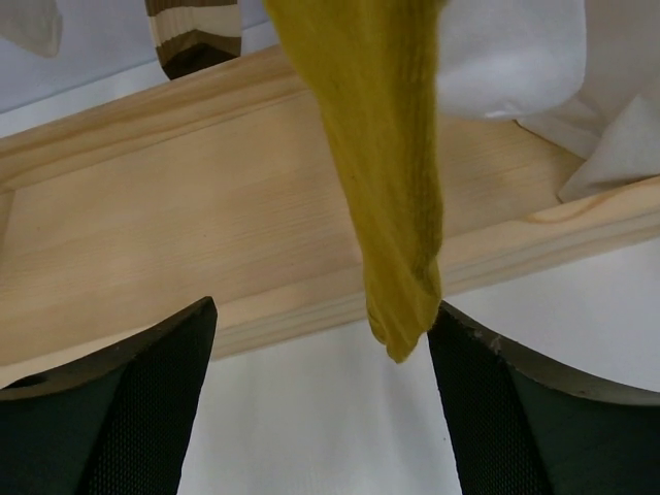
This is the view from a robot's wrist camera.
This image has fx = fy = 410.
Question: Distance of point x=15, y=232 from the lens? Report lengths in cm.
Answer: About 36.8 cm.

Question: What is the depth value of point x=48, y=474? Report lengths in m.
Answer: Its depth is about 0.063 m.

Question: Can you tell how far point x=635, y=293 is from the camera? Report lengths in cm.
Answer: About 24.2 cm.

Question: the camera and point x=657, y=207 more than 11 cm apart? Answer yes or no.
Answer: Yes.

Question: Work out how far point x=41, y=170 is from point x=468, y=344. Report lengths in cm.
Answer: 42.7 cm

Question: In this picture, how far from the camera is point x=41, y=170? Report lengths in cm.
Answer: I'd say 38.1 cm.

